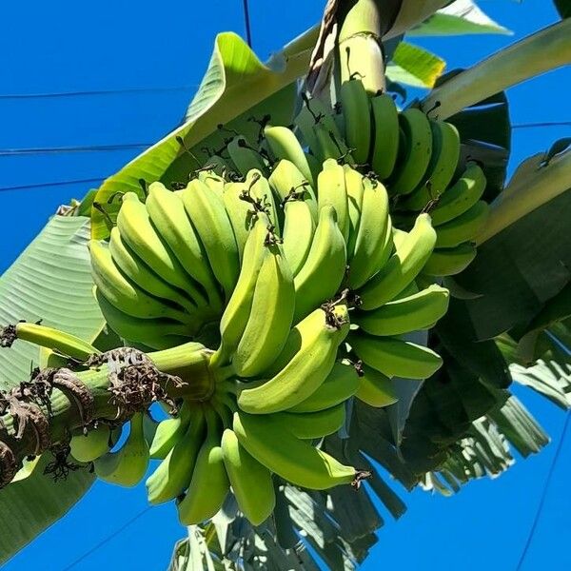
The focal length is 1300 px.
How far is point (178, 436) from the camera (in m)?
1.243
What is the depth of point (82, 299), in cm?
155.8
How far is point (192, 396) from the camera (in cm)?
121.0
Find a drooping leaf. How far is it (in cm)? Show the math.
Location: (207, 112)
Edge pixels: (91, 217), (312, 29)
Apparent span = √((312 - 91)² + (217 - 29)²) = 290 px
Physical span ≈ 39.7 cm
Depth = focal length · physical span / apparent span = 1300 · 39.7 / 290 = 178.0 cm
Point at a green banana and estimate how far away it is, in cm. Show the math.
Location: (242, 292)
Edge pixels: (221, 363), (265, 216)
Apparent span = √((265 - 221)² + (363 - 216)²) = 153 px
Physical span ≈ 14.1 cm
Depth = focal length · physical span / apparent span = 1300 · 14.1 / 153 = 119.8 cm
